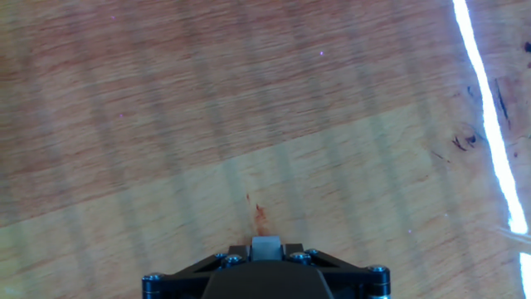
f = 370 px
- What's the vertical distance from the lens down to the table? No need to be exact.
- 289 mm.
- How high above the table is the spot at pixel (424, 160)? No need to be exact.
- 0 mm.
